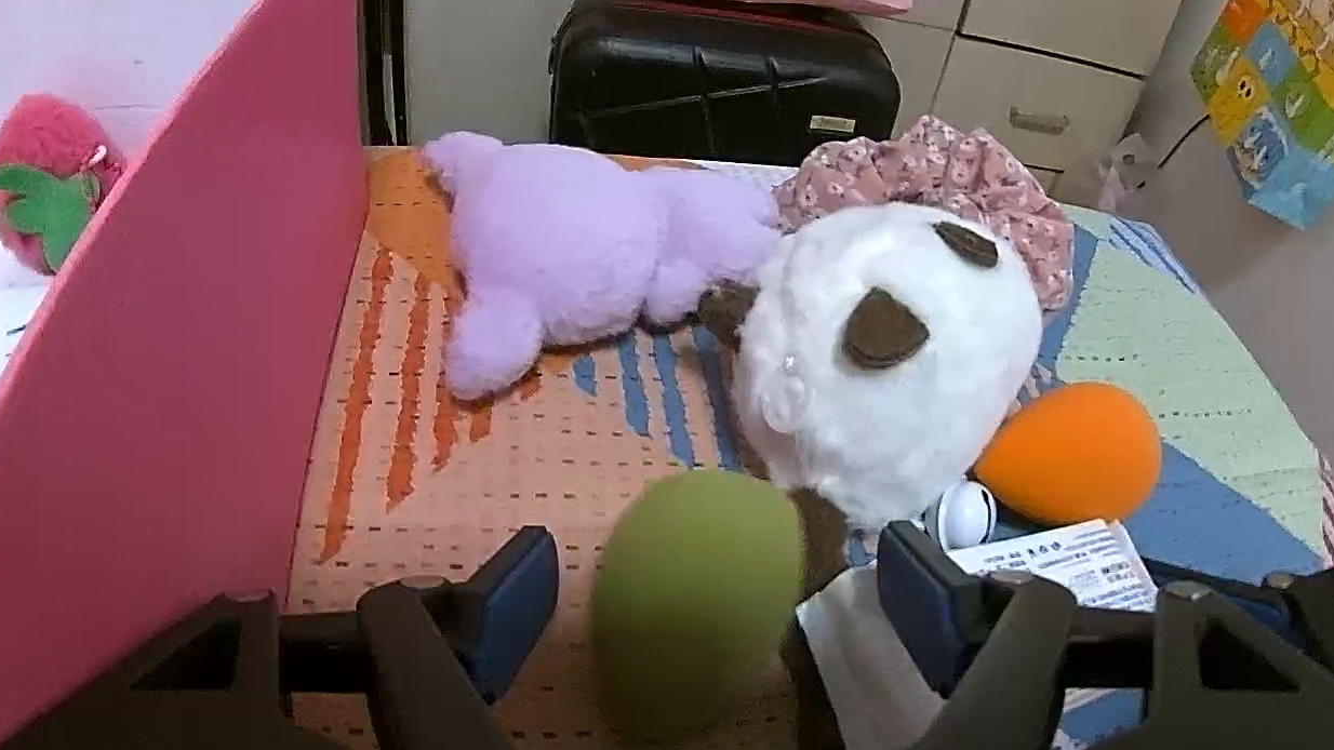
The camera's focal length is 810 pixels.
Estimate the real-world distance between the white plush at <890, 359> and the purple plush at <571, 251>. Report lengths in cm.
8.9 centimeters
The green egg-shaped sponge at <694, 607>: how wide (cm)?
3.7 centimeters
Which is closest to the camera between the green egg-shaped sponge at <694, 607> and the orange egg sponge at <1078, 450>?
the green egg-shaped sponge
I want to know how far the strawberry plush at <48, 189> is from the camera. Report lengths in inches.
6.8 inches
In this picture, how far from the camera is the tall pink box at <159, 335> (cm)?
9.0 centimeters
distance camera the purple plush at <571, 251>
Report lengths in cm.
20.6 centimeters
